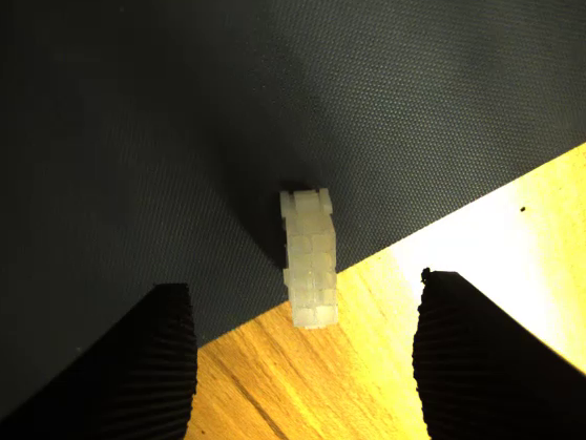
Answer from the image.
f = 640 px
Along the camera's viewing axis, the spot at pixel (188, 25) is 13.3 cm out.
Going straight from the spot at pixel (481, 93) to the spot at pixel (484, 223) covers 3.1 cm.
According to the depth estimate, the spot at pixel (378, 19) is 13.2 cm from the camera.
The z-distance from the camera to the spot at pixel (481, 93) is 13.8 cm.
